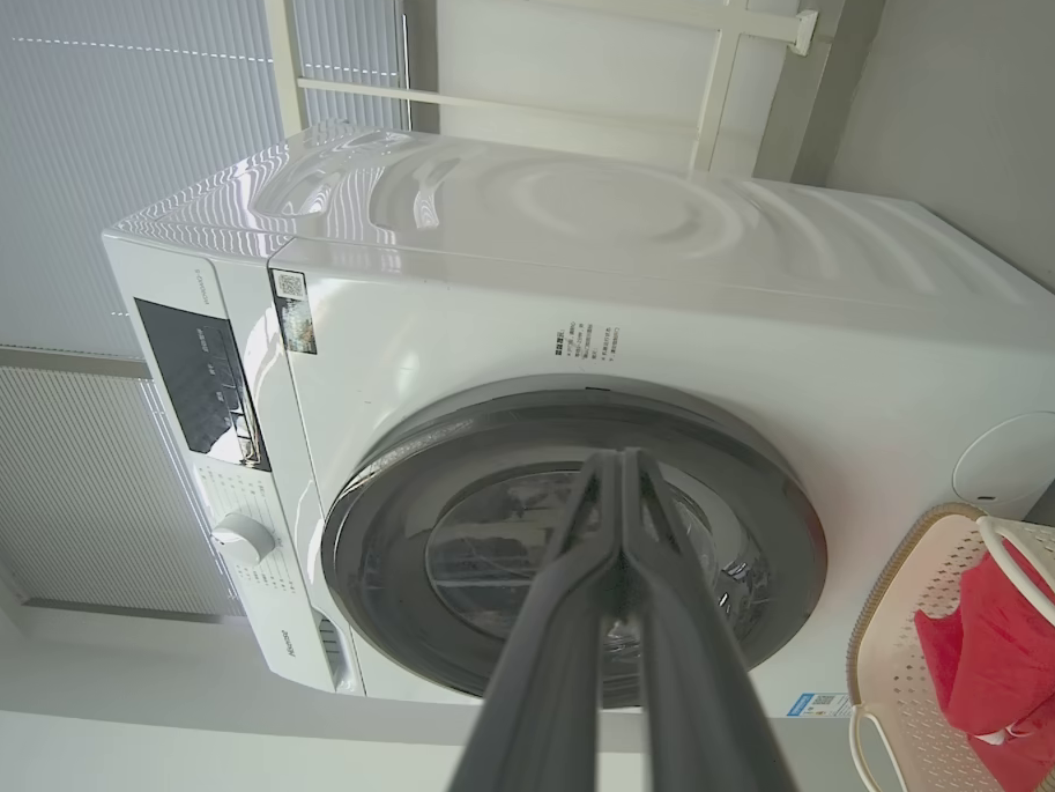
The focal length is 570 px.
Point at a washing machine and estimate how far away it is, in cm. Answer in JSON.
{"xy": [441, 313], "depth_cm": 41.8}
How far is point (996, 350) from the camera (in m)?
0.426
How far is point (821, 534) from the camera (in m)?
0.470
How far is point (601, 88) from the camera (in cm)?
115.3
